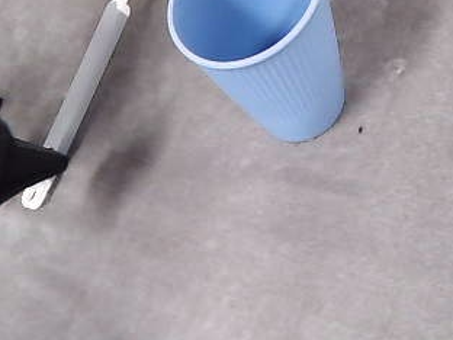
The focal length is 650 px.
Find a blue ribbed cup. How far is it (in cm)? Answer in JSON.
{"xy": [251, 16], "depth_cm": 37.6}
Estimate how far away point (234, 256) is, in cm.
40.3
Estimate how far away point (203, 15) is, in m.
0.356
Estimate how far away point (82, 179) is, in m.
0.469
